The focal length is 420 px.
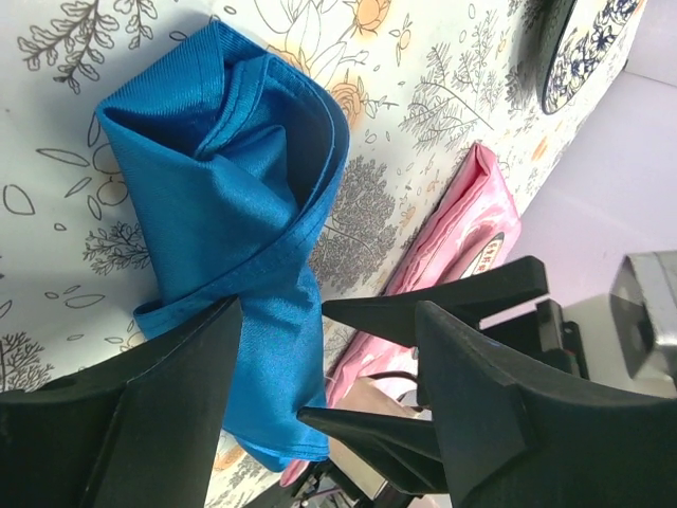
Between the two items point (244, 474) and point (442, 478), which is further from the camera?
point (244, 474)

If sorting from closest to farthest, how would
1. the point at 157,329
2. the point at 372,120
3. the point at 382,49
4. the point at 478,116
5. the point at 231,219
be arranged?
the point at 231,219 → the point at 157,329 → the point at 382,49 → the point at 372,120 → the point at 478,116

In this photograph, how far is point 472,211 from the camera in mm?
419

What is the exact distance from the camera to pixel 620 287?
0.178 meters

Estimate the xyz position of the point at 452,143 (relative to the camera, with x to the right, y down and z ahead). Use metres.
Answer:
(0.083, -0.078, 0.281)

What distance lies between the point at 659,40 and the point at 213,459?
32.37 inches

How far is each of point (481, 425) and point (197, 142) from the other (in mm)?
98

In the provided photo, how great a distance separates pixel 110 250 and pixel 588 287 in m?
0.819

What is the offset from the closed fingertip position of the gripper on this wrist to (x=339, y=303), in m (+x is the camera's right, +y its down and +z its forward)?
(0.006, 0.008, 0.088)

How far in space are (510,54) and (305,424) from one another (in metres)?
0.265

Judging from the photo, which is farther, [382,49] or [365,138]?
[365,138]

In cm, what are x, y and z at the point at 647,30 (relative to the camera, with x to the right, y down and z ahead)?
(46.9, -33.6, 60.7)

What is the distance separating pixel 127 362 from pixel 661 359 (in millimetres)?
178

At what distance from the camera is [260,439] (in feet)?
0.696

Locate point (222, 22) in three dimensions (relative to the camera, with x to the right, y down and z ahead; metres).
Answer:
(-0.027, -0.060, 0.104)

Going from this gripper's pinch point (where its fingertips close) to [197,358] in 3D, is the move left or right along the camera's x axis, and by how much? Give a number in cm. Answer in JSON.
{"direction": "left", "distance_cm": 3.2}

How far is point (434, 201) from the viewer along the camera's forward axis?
12.73 inches

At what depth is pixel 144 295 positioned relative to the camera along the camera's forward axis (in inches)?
5.51

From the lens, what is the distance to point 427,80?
8.14 inches

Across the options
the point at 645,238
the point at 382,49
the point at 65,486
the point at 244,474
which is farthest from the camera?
the point at 645,238

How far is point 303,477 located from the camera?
55.4cm

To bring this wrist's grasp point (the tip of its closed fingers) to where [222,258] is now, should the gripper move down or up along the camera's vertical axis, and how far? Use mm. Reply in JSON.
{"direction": "up", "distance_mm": 18}

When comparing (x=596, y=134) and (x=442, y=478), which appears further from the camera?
(x=596, y=134)

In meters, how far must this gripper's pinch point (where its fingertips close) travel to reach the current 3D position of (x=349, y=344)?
0.221

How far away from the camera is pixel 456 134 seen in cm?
27.9

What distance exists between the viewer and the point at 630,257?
166 millimetres

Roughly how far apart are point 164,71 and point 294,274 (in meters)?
0.076
